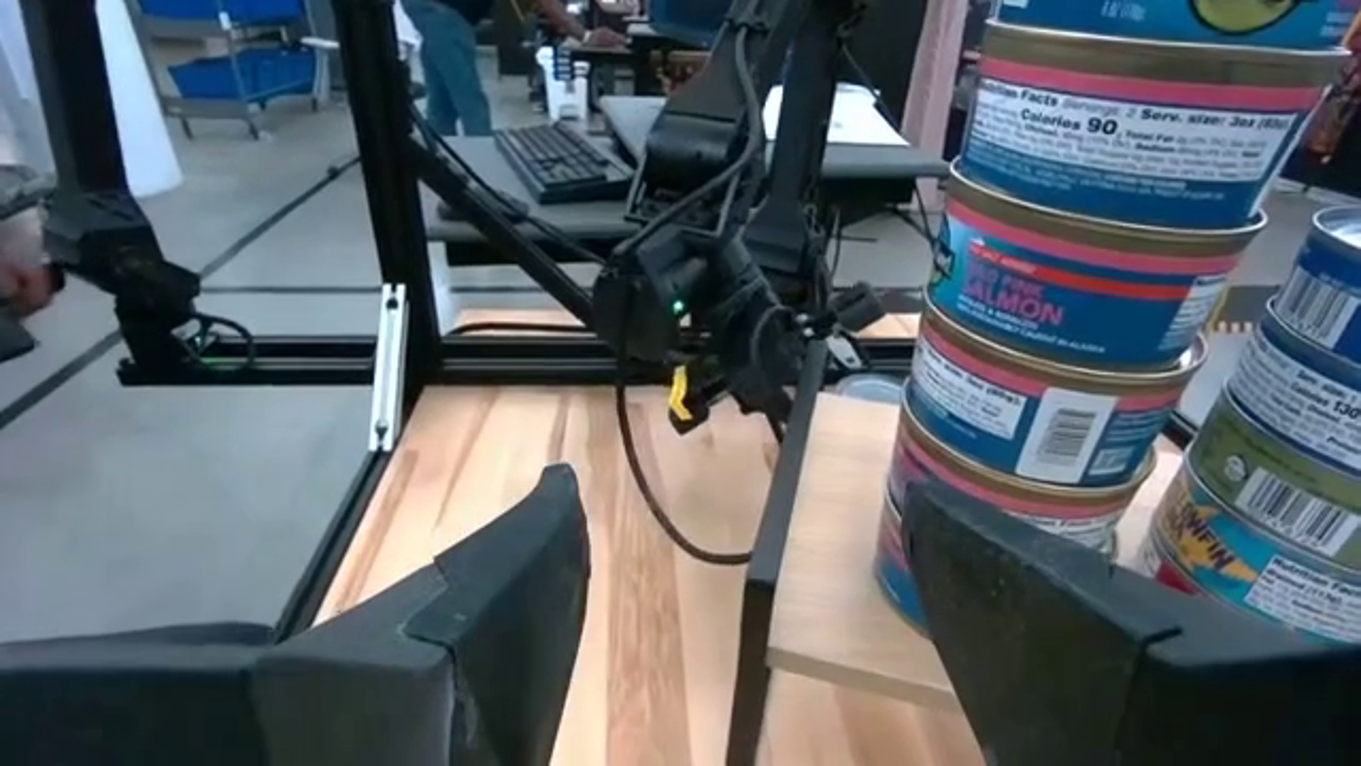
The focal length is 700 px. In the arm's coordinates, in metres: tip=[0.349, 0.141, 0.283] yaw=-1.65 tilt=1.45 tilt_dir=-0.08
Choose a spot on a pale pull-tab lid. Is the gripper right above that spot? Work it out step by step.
Pale pull-tab lid: pixel (1085, 320)
Going straight down, the gripper lands: below the picture
Error right in the picture ~ 0.096 m
Error up in the picture ~ 0.086 m
Picture right, in the arm's axes = (cos(yaw), sin(yaw)) = (cos(-1.65), sin(-1.65)) = (-0.079, -0.997)
Picture up, in the arm's axes = (-sin(yaw), cos(yaw)) = (0.997, -0.079)
Move = error right * picture right + error up * picture up = 0.096 * (-0.079, -0.997) + 0.086 * (0.997, -0.079) = (0.078, -0.103) m
New position = tip + move = (0.349, 0.141) + (0.078, -0.103) = (0.427, 0.038) m
Length of the move = sqrt(0.078**2 + (-0.103)**2) = 0.129 m
Lined up (within 0.02 m)? 0.129 >= 0.02, so no
